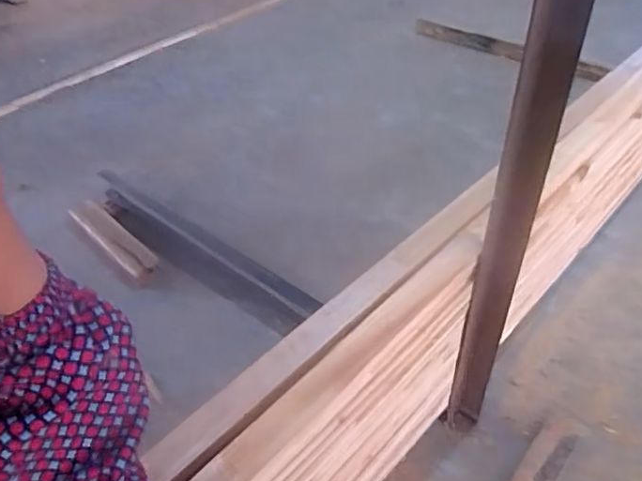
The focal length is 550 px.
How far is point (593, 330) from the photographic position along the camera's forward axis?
1259mm

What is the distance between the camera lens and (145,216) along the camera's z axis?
1633 millimetres

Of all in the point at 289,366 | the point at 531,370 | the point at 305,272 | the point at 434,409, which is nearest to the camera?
the point at 289,366

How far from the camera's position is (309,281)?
1.382 m

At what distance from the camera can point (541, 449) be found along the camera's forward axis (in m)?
1.011

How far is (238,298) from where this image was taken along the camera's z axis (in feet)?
4.577

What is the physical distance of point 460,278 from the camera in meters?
0.803

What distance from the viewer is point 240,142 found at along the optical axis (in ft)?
6.552

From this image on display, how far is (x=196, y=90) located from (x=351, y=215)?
40.92 inches

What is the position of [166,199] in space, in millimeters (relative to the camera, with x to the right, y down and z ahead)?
(-473, -127, 1718)

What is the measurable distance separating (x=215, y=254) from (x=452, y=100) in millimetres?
1245

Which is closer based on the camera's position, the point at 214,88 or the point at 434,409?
the point at 434,409

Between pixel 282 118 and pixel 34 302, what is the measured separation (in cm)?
179.6

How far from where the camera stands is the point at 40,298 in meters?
0.356

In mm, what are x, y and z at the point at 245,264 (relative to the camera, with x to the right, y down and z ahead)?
(-195, 63, 1443)

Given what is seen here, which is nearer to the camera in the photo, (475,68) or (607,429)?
(607,429)

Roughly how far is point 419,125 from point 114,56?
1.396 meters

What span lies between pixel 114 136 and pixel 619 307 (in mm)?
1776

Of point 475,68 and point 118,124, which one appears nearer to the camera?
point 118,124

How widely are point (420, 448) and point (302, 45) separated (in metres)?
2.161

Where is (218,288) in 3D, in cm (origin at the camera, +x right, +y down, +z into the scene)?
(-26.2, 12.2, 142.5)

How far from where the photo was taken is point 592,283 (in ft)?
4.481

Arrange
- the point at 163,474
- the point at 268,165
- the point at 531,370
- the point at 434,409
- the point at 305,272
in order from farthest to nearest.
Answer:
the point at 268,165 > the point at 305,272 > the point at 531,370 > the point at 434,409 > the point at 163,474
